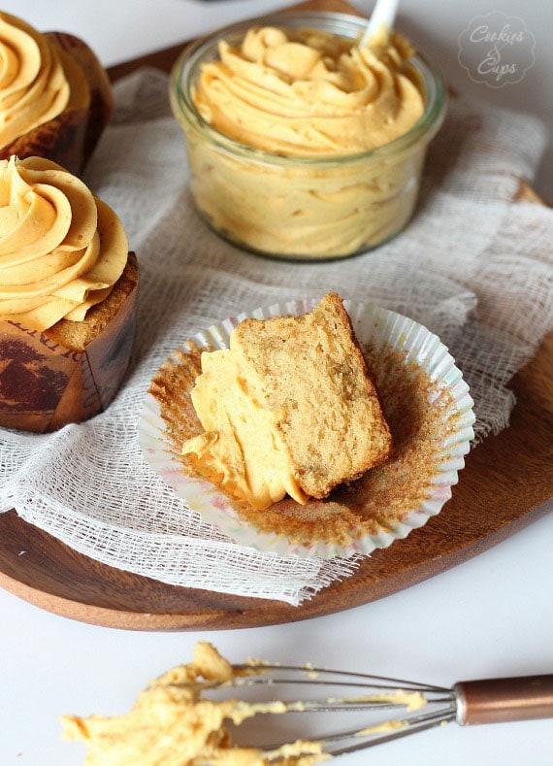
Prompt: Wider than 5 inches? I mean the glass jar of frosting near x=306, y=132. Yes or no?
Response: no

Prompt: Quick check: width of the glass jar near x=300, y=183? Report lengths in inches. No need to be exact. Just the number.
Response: 4

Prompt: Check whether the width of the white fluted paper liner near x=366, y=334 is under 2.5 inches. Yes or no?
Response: no

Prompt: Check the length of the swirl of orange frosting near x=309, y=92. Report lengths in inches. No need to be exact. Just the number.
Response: 4

